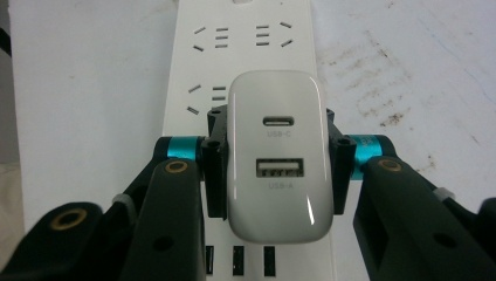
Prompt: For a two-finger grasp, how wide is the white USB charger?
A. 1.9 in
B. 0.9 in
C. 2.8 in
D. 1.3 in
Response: D. 1.3 in

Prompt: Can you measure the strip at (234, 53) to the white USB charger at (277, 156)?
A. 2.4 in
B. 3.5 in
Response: B. 3.5 in

